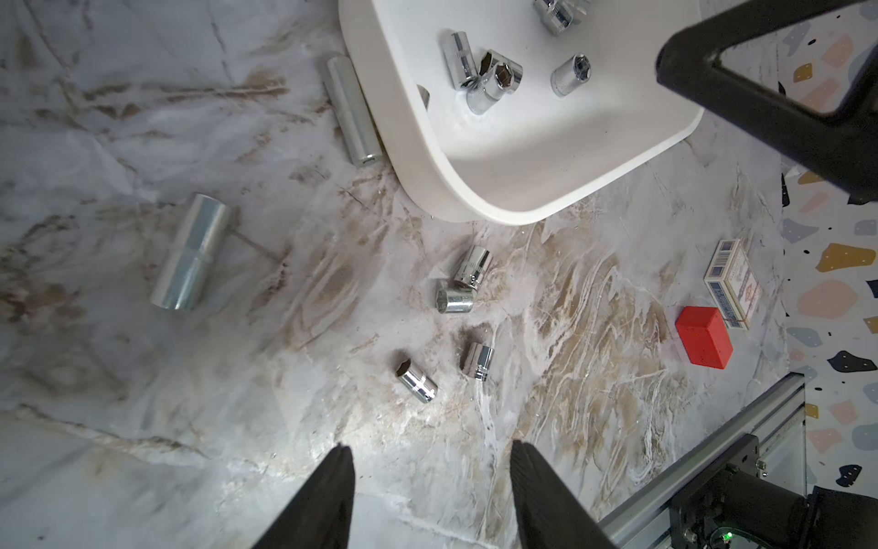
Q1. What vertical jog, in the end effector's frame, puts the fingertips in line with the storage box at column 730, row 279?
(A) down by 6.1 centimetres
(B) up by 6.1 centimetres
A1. A

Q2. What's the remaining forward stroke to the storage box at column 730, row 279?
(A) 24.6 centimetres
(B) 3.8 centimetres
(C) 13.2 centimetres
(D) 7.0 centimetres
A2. A

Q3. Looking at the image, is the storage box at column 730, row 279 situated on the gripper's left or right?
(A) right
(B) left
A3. A

